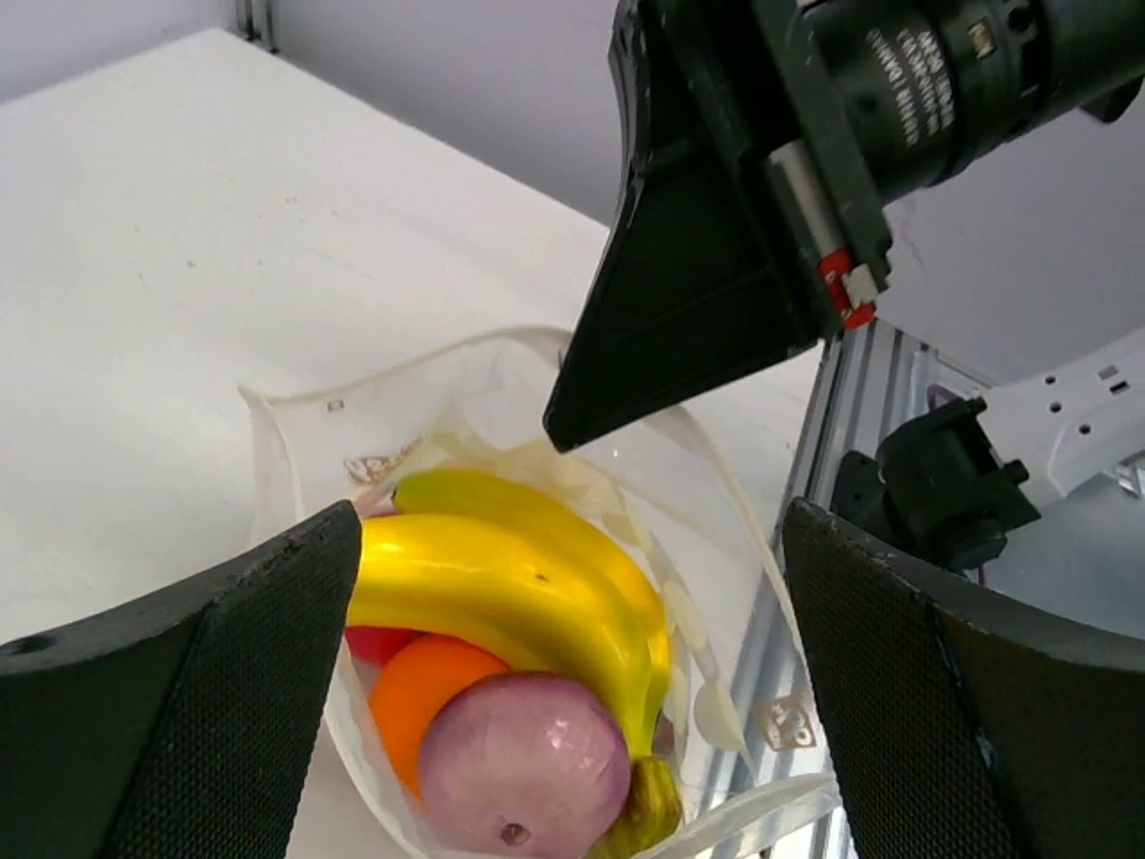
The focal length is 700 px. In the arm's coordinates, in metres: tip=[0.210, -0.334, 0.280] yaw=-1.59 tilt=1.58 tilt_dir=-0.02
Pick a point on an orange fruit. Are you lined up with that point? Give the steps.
Orange fruit: pixel (432, 670)
Going straight down, the gripper lands at: (468, 710)
Offset right in the picture ≈ -0.012 m
Offset up in the picture ≈ 0.026 m
Picture right, in the arm's axes = (cos(yaw), sin(yaw)) = (cos(-1.59), sin(-1.59)) = (-0.019, -1.000)
Picture up, in the arm's axes = (-sin(yaw), cos(yaw)) = (1.000, -0.019)
Move = offset right · picture right + offset up · picture up = -0.012 · (-0.019, -1.000) + 0.026 · (1.000, -0.019) = (0.026, 0.012) m
Goal = tip + move = (0.210, -0.334) + (0.026, 0.012) = (0.236, -0.322) m
Length of the move = √(0.026² + 0.012²) = 0.029 m
Lined up (within 0.02 m)? 0.029 ≥ 0.02, so no
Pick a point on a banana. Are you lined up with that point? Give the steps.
Banana: pixel (458, 577)
Going straight down, the gripper lands at: (468, 710)
Offset right in the picture ≈ -0.010 m
Offset up in the picture ≈ 0.045 m
Picture right, in the arm's axes = (cos(yaw), sin(yaw)) = (cos(-1.59), sin(-1.59)) = (-0.019, -1.000)
Picture up, in the arm's axes = (-sin(yaw), cos(yaw)) = (1.000, -0.019)
Move = offset right · picture right + offset up · picture up = -0.010 · (-0.019, -1.000) + 0.045 · (1.000, -0.019) = (0.045, 0.009) m
Goal = tip + move = (0.210, -0.334) + (0.045, 0.009) = (0.255, -0.325) m
Length of the move = √(0.045² + 0.009²) = 0.046 m
Lined up (within 0.02 m)? 0.046 ≥ 0.02, so no
